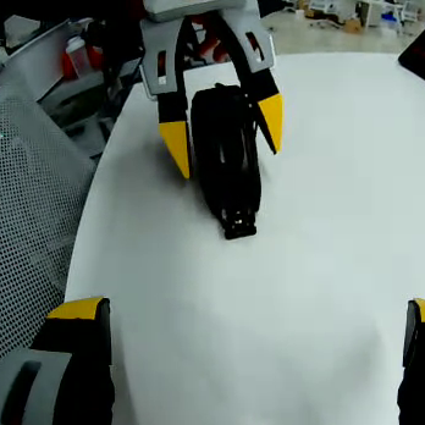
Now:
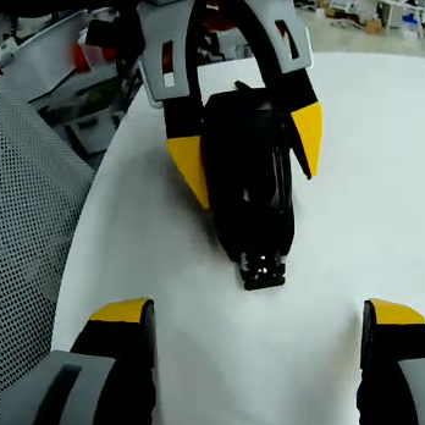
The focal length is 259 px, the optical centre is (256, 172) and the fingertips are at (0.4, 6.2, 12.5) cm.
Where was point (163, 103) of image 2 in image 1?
[157, 96]
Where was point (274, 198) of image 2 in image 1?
[243, 163]
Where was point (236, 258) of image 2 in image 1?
[217, 214]
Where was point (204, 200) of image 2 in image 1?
[185, 170]
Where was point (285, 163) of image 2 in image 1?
[250, 135]
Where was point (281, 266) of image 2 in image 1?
[252, 216]
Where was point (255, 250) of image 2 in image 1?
[232, 207]
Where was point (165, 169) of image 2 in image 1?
[158, 153]
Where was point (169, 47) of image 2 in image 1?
[163, 54]
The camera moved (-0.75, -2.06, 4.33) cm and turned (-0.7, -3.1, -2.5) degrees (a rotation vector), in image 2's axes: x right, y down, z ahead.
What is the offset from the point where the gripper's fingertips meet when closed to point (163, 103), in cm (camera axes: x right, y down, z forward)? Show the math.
In image 1: (157, 96)
Lens distortion: too large to triangulate
Depth by eye ≈ 14.0 cm
Right of the camera ≈ -5.5 cm
Down from the camera ≈ -4.1 cm
From the fingertips = (right, down, depth) - fingertips = (-5.5, -4.1, 14.0) - (0.4, 6.2, 12.5) = (-5.9, -10.3, 1.5) cm
If I closed now, would that point be between the fingertips? no
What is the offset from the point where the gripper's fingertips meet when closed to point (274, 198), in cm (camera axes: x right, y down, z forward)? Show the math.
In image 1: (243, 163)
Lens distortion: small
Without the rotation = (243, 163) rotated by (0.7, 3.1, 2.5) degrees = (257, 160)
Parallax in y = 160 - 198 = -38 px
Pixels from centre = 160 - 172 = -12 px
Depth = (focal length · move down - pixels from centre · move ahead) / parallax = (259 · (-2.06) - (-12) · 4.33) / (-38) = (-533.54 - (-51.96)) / (-38) = -481.58 / (-38) = 12.7 cm
Right of the camera = (x - centre x) · depth / focal length = (274 - 256) · 12.7 / 259 = 0.9 cm
Down from the camera = (y - centre y) · depth / focal length = (198 - 172) · 12.7 / 259 = 1.3 cm
From the fingertips = (right, down, depth) - fingertips = (0.9, 1.3, 12.7) - (0.4, 6.2, 12.5) = (0.5, -4.9, 0.2) cm
If I closed now, would that point be between the fingertips? no
